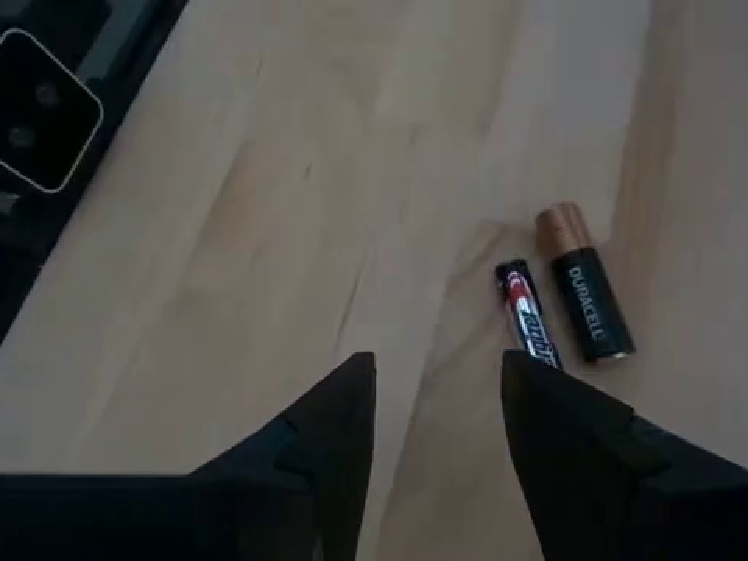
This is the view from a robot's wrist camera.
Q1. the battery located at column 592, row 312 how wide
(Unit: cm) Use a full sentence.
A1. Side to side, the width of the battery located at column 592, row 312 is about 1.3 centimeters.

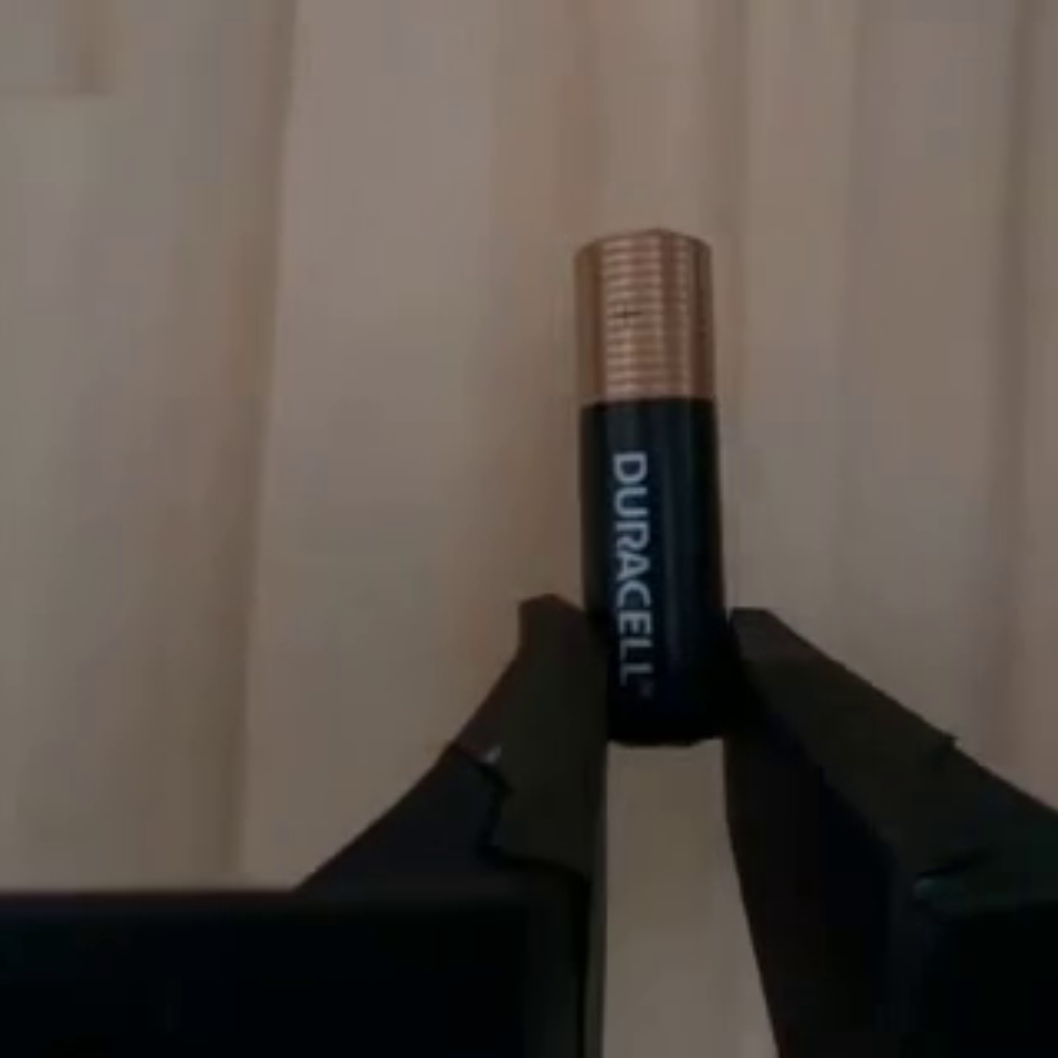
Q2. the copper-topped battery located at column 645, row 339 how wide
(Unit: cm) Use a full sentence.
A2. Side to side, the width of the copper-topped battery located at column 645, row 339 is about 1.2 centimeters.

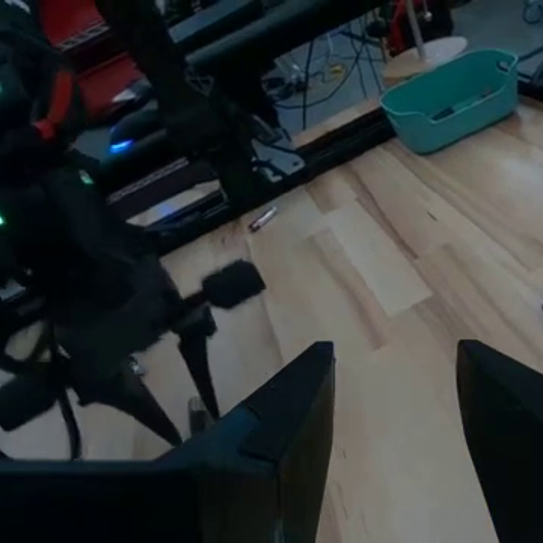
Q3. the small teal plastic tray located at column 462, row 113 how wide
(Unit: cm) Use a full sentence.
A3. Side to side, the width of the small teal plastic tray located at column 462, row 113 is about 15.0 centimeters.

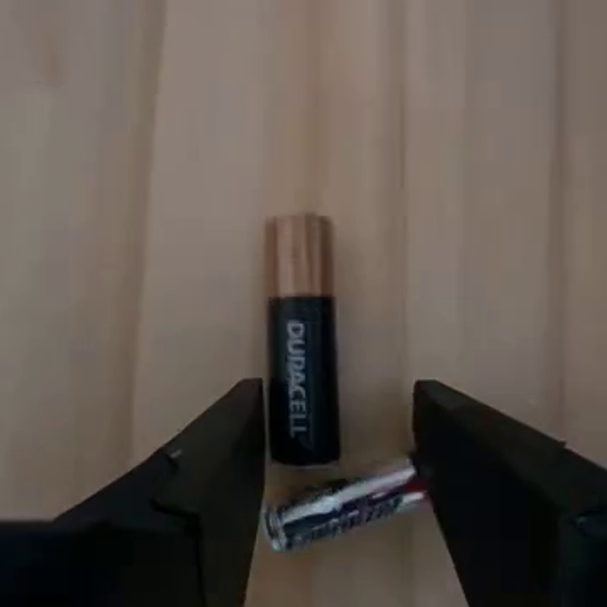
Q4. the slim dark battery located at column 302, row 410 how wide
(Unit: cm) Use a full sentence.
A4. Side to side, the width of the slim dark battery located at column 302, row 410 is about 1.2 centimeters.

